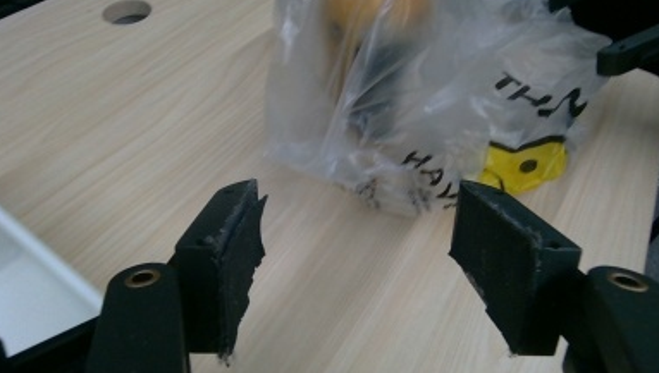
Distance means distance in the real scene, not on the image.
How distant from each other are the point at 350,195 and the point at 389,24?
0.125 meters

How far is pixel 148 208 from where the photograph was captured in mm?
259

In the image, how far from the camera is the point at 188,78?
0.338 m

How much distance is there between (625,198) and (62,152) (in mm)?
436

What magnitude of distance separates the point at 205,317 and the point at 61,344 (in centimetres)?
2.3

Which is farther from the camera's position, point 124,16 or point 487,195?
point 124,16

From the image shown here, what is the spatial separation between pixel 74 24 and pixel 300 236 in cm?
33.3

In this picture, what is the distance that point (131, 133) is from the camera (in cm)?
29.7

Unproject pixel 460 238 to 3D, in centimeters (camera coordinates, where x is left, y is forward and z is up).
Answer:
(-3.5, 10.0, -1.4)

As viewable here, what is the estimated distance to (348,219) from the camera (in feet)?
0.866

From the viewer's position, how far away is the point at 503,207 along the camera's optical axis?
0.084 m

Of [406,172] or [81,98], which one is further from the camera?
[81,98]

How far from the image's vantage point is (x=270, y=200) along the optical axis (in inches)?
10.58

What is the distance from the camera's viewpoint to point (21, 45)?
350 millimetres

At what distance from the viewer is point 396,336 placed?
221mm

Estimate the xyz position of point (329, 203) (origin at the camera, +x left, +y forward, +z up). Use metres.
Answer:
(0.000, 0.270, -0.012)

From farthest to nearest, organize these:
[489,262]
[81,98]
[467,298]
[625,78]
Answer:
[625,78] → [81,98] → [467,298] → [489,262]

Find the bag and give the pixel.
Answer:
(408,107)
